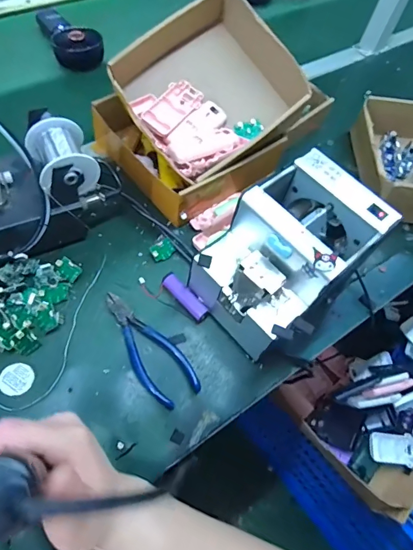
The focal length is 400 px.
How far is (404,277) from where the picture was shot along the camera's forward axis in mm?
567

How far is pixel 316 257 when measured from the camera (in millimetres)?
383

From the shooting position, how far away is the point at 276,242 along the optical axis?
15.98 inches

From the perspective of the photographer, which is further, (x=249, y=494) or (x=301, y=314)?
(x=249, y=494)

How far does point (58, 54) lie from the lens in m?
0.671

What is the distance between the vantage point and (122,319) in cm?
47.1

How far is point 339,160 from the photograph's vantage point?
66.1cm

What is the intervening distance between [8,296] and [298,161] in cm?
36.7

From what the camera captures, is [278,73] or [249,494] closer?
[278,73]

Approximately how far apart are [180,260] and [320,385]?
1.400ft

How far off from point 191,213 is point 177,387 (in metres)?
0.230

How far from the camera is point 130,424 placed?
42.5cm

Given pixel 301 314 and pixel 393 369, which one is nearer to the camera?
pixel 301 314

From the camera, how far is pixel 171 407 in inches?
17.26

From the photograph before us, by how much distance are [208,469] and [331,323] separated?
2.265ft

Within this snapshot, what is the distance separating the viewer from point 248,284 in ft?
1.383

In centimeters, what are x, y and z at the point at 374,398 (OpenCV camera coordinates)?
(30.6, 22.5, 75.1)

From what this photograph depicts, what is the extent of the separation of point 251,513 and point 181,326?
2.610ft

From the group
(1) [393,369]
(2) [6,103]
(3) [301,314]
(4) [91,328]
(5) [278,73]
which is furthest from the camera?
(1) [393,369]

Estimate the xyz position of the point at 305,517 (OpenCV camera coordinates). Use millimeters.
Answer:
(248, 609, 1049)

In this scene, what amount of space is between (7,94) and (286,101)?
1.499 feet

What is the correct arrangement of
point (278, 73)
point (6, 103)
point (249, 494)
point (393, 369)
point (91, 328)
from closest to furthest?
point (91, 328) < point (278, 73) < point (6, 103) < point (393, 369) < point (249, 494)

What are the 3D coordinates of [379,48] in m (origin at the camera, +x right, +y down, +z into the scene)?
(0.355, -0.469, 0.817)
